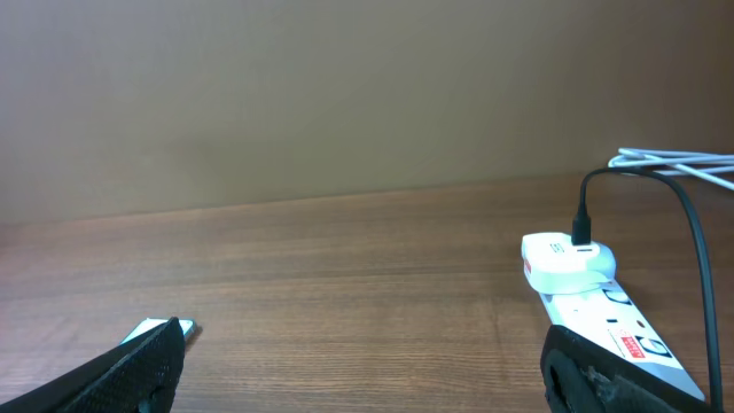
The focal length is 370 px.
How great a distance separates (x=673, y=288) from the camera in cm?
34.0

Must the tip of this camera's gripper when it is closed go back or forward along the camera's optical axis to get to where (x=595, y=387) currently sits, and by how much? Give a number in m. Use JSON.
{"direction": "back", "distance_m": 0.021}

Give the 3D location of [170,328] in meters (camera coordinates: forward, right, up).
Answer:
(0.089, -0.047, -0.030)

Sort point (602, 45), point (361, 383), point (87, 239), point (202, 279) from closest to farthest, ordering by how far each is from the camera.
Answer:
point (361, 383), point (202, 279), point (602, 45), point (87, 239)

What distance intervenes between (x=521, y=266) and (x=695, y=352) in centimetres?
15.2

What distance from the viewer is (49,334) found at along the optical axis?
0.412 m

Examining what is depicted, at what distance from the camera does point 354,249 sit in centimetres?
47.8

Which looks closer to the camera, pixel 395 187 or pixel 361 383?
pixel 361 383

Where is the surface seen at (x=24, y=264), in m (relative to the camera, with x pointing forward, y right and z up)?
(0.580, -0.534, -0.093)

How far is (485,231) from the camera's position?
474 mm

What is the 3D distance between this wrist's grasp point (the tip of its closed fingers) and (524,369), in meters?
0.248

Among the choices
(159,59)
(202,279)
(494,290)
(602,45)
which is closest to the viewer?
(494,290)

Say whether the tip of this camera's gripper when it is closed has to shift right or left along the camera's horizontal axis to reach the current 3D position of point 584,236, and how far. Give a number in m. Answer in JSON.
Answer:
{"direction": "right", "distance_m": 0.192}

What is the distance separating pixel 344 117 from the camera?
0.584 metres

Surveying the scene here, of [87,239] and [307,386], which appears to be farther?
[87,239]

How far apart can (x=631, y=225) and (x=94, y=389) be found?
1.714 ft

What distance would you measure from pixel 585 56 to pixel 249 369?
22.55 inches

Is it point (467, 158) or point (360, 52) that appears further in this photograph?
point (467, 158)

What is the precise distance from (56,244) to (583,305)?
0.772 meters

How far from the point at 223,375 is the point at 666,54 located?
67.0cm

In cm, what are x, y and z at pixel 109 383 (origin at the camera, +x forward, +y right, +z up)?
(6.8, -4.7, -3.3)

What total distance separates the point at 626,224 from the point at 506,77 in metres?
0.253

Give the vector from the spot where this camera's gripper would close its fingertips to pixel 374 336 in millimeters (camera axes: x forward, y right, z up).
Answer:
(246, 10, -86)

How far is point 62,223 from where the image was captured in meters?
0.716

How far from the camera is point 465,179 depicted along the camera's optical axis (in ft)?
2.006

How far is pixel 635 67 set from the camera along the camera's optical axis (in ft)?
1.685

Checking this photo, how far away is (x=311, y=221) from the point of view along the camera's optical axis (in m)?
0.567
